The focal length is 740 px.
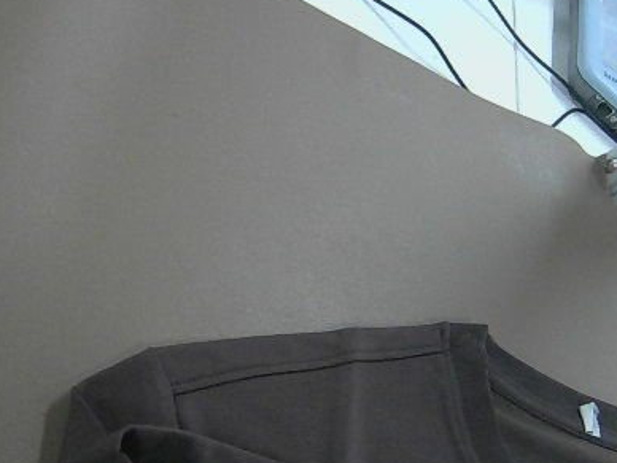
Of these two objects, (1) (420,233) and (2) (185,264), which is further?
(1) (420,233)

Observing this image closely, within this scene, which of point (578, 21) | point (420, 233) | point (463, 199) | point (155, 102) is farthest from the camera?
point (578, 21)

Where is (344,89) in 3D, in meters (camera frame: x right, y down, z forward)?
(0.018, -0.071, 0.382)

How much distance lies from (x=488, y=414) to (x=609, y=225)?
174 millimetres

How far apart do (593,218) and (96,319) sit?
298mm

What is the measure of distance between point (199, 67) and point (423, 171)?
4.82 inches

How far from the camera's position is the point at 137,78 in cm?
31.6

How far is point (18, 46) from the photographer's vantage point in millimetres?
292

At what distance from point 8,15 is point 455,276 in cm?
22.5

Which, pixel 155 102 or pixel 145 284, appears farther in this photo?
pixel 155 102

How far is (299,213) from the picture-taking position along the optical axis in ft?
1.06

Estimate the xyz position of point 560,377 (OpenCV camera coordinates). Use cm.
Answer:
(11.7, 6.8, 35.0)

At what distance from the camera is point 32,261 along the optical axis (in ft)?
0.81

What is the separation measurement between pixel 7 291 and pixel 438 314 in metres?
0.18

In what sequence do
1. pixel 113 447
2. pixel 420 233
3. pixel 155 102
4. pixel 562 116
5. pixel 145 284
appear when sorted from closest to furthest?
1. pixel 113 447
2. pixel 145 284
3. pixel 155 102
4. pixel 420 233
5. pixel 562 116

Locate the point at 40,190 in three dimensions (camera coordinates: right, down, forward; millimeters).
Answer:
(-97, -15, 264)

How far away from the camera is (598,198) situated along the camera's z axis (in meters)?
0.44

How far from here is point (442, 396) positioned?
1.006 feet

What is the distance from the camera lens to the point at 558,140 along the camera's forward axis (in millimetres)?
450

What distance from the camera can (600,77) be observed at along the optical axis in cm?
69.2

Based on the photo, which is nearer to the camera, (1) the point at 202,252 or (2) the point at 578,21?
(1) the point at 202,252

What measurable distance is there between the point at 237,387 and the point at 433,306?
0.361 feet

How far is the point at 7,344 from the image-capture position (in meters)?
0.23
